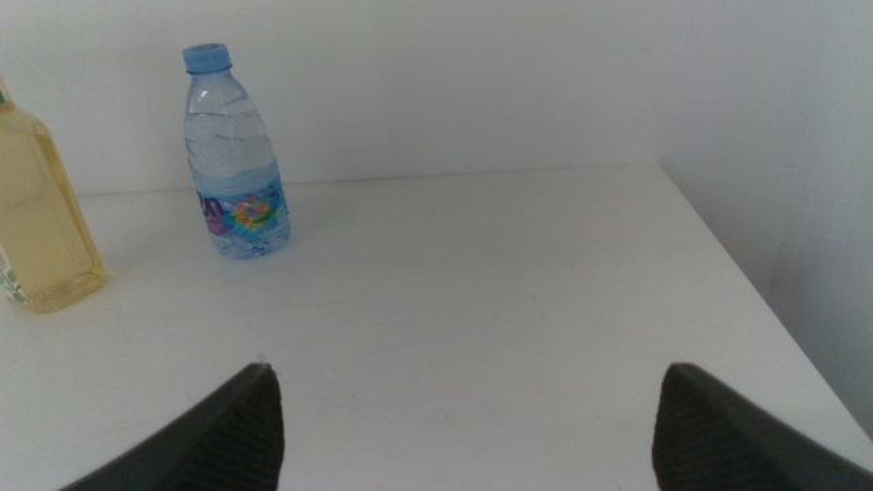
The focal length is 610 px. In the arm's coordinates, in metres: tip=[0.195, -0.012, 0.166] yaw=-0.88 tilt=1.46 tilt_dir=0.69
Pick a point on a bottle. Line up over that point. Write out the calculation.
Bottle: pixel (232, 158)
Where the gripper would land: below the picture
Gap right in the picture ≈ -0.167 m
Gap up in the picture ≈ 0.364 m
Picture right, in the arm's axes = (cos(yaw), sin(yaw)) = (cos(-0.88), sin(-0.88)) = (0.637, -0.771)
Picture up, in the arm's axes = (-sin(yaw), cos(yaw)) = (0.771, 0.637)
Move = gap right × picture right + gap up × picture up = -0.167 × (0.637, -0.771) + 0.364 × (0.771, 0.637) = (0.174, 0.361) m
Goal = tip + move = (0.195, -0.012) + (0.174, 0.361) = (0.369, 0.349) m
Distance to move = √(0.174² + 0.361²) = 0.401 m
Lined up to begin with (within 0.02 m)? 0.401 ≥ 0.02, so no
